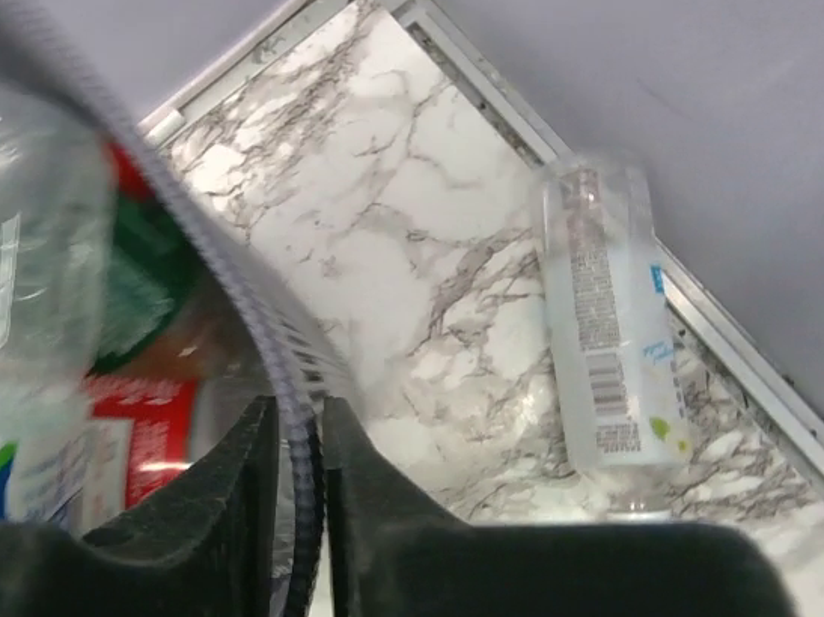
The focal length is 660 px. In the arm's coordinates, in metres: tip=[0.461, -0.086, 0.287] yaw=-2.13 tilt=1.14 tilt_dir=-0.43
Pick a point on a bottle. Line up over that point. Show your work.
Bottle: at (627, 435)
Where the gripper would land: (432, 458)
Gap right in the picture ≈ 0.105 m
Gap up in the picture ≈ 0.006 m
Picture right, in the arm's axes = (cos(yaw), sin(yaw)) = (cos(-2.13), sin(-2.13)) = (-0.531, -0.848)
Picture up, in the arm's axes = (-sin(yaw), cos(yaw)) = (0.848, -0.531)
Move = gap right × picture right + gap up × picture up = 0.105 × (-0.531, -0.848) + 0.006 × (0.848, -0.531) = (-0.051, -0.092) m
Goal = tip + move = (0.461, -0.086) + (-0.051, -0.092) = (0.410, -0.178) m
Length of the move = √((-0.051)² + (-0.092)²) = 0.105 m
Lined up already (within 0.02 m)? 0.105 ≥ 0.02, so no
